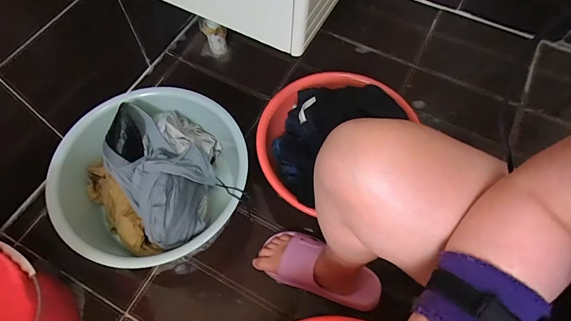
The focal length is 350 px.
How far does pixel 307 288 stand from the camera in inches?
28.88

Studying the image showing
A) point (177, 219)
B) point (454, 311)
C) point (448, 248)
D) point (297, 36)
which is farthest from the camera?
point (177, 219)

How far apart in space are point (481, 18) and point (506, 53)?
0.457 ft

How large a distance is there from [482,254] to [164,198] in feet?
1.805

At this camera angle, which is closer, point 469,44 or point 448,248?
point 448,248

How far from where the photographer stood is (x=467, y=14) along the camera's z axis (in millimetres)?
1105

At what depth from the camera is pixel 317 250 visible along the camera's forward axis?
28.23 inches

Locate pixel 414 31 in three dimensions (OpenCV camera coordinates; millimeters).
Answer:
(419, -419, 1143)

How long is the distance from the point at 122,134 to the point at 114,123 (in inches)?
1.05

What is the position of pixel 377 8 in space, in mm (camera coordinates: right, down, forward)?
(277, -459, 1059)

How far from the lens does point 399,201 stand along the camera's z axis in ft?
1.103

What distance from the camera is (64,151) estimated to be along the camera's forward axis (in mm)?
706

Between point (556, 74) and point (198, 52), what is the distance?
3.329 ft

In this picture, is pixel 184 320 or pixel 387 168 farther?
pixel 184 320

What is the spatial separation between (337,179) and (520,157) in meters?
0.790

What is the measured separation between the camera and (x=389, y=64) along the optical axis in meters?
1.067

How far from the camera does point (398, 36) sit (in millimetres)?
1169

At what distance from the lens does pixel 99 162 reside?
2.507 ft

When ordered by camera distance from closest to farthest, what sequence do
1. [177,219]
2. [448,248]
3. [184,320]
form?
[448,248] < [177,219] < [184,320]

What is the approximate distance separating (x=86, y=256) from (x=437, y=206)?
590 mm

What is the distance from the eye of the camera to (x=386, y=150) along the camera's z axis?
0.332 m

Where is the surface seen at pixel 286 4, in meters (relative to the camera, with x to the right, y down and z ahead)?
(0.001, -0.215, 0.485)

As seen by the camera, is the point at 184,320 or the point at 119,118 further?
the point at 184,320
